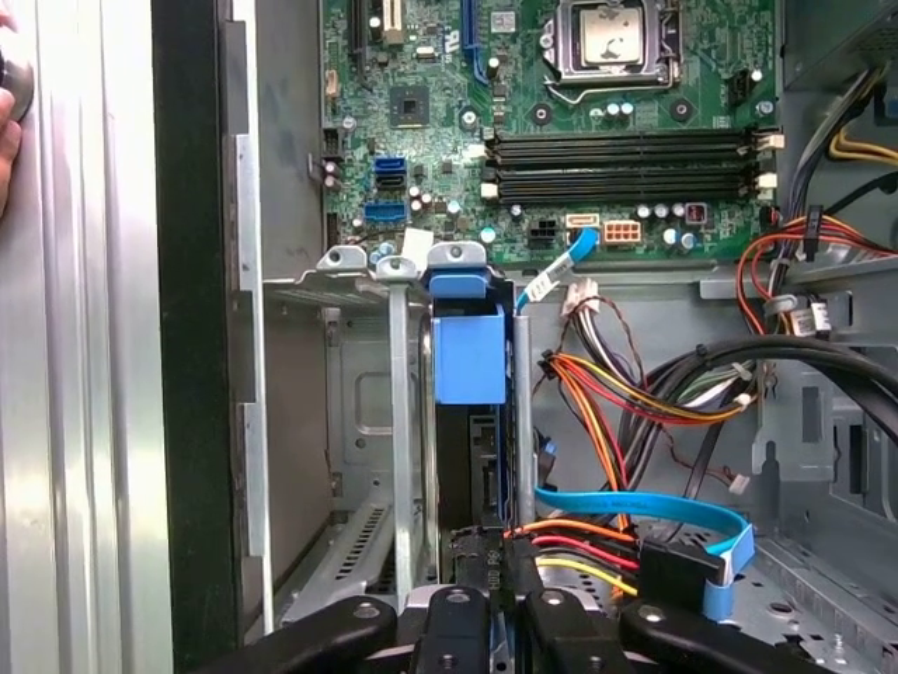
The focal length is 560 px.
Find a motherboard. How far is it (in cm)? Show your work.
Location: (510, 125)
Endpoints: (324, 134), (776, 134)
Apparent size = 776 - 324 = 452 px
Actual size ≈ 23.8 cm
Distance from the camera = focal length · actual size / apparent size = 560 · 23.8 / 452 = 29.5 cm
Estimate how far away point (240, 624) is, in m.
0.16
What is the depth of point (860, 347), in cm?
23.8
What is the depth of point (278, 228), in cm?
24.9
